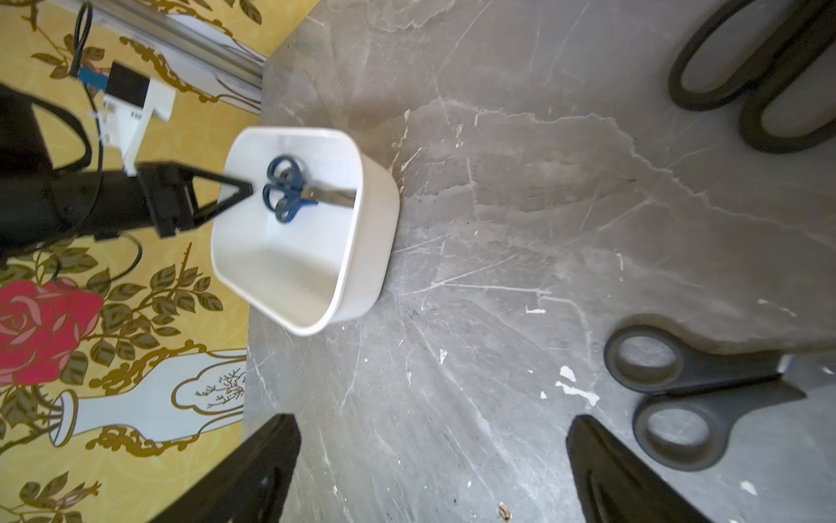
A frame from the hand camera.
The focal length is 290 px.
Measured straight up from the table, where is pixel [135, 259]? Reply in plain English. Its height is 13.7 centimetres.
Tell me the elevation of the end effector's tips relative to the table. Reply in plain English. I'd estimate 12.2 centimetres.
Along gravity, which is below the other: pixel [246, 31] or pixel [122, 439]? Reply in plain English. Pixel [246, 31] is lower.
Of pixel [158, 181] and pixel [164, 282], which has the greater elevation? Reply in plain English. Pixel [158, 181] is higher.
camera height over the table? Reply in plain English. It's 20.0 centimetres up.
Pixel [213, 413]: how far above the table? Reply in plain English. Its height is 1.8 centimetres.
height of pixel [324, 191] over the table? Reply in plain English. Its height is 1.8 centimetres.
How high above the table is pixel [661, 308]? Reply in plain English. It's 0.0 centimetres up.
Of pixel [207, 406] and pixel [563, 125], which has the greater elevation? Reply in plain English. It's pixel [207, 406].
